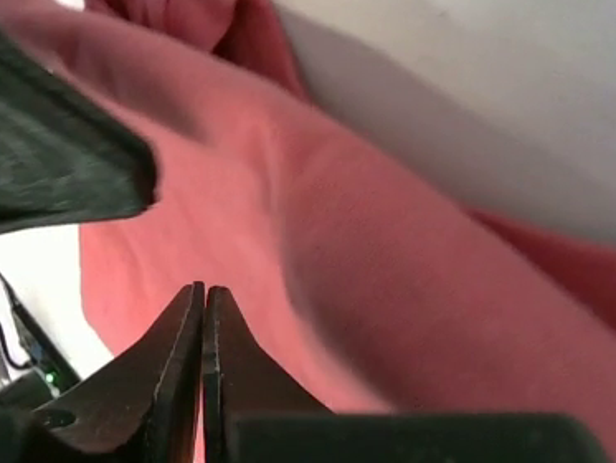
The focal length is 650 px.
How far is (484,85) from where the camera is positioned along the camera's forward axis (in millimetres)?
146

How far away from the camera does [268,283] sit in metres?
0.19

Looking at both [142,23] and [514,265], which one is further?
[142,23]

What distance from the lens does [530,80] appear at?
0.14 m

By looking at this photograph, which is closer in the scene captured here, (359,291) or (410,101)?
(359,291)

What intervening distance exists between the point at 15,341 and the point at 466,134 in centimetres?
67.4

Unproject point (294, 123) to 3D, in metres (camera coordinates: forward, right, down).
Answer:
(0.142, -0.003, -0.024)

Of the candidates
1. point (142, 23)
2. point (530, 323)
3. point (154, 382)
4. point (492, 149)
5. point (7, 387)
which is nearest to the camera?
point (154, 382)

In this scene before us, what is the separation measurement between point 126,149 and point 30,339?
22.03 inches

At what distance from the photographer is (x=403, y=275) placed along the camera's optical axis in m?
0.13

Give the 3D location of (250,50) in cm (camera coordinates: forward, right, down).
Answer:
(18.7, -1.7, -5.3)

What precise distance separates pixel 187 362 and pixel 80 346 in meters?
0.47

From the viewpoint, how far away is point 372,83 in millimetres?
168

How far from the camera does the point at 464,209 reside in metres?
0.16

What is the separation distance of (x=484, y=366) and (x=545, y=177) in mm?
48

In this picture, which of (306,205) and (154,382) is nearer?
(154,382)

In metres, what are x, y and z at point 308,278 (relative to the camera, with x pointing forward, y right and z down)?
(0.135, 0.000, 0.010)

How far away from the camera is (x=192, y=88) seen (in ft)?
0.51

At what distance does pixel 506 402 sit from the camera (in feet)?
0.39

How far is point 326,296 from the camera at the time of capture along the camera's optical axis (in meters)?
0.13

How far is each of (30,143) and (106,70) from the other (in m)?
0.04

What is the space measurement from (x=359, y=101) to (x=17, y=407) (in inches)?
20.21

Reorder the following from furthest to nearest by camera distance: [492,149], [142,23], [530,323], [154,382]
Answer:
1. [142,23]
2. [492,149]
3. [530,323]
4. [154,382]
